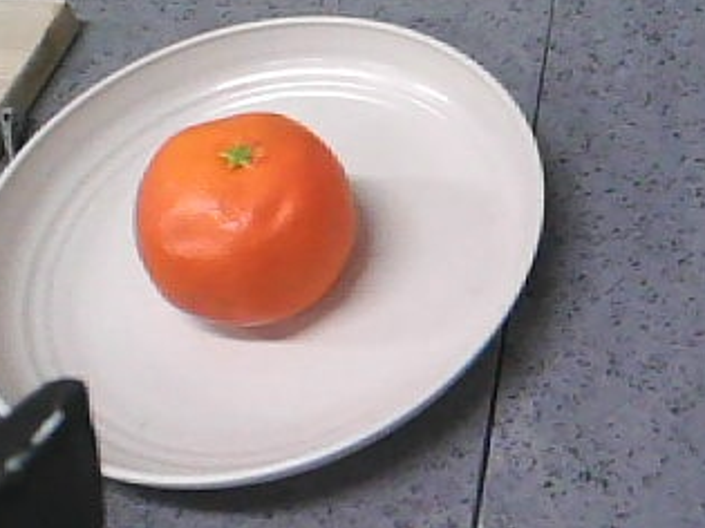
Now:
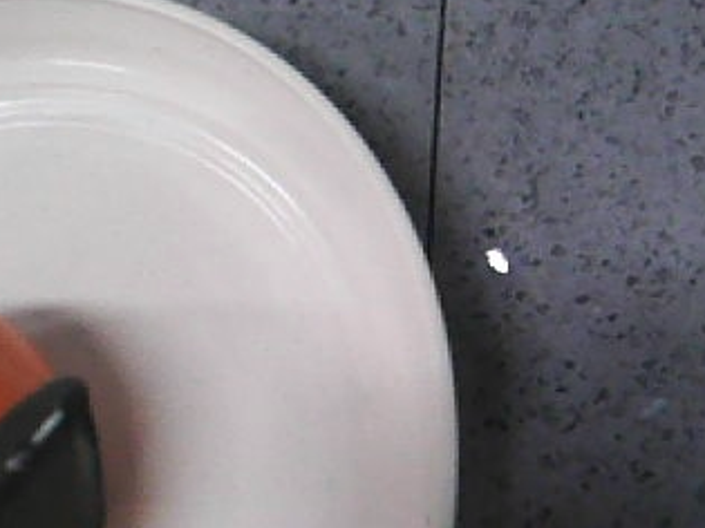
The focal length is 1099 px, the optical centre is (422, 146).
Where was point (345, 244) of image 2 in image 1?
[489, 143]
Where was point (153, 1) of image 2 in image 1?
[398, 29]
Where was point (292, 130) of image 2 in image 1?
[466, 90]
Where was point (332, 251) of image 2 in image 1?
[481, 149]
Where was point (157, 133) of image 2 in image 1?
[388, 100]
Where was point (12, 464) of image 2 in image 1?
on the gripper
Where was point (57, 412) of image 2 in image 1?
on the gripper
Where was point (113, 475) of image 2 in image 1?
[355, 248]
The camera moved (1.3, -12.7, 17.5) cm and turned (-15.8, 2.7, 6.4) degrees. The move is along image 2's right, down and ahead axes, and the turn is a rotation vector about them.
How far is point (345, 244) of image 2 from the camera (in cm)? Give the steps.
In image 1: (489, 143)
Lens distortion: small
With the camera's turn undone = (489, 143) rotated by (15.8, -2.7, -6.4) degrees = (420, -172)
Parallax in y = -172 - 244 = -416 px
Pixels from centre = -172 - 146 = -318 px
Depth = (focal length · move down - pixels from centre · move ahead) / parallax = (1099 · (-12.7) - (-318) · 17.5) / (-416) = (-13957.3 - (-5565)) / (-416) = -8392.3 / (-416) = 20.2 cm
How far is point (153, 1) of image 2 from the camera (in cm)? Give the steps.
In image 1: (398, 29)
Lens distortion: small
With the camera's turn undone = (398, 29) rotated by (15.8, -2.7, -6.4) degrees = (311, -289)
Parallax in y = -289 - 1 = -290 px
Pixels from centre = -289 - 146 = -435 px
Depth = (focal length · move down - pixels from centre · move ahead) / parallax = (1099 · (-12.7) - (-435) · 17.5) / (-290) = (-13957.3 - (-7612.5)) / (-290) = -6344.8 / (-290) = 21.9 cm
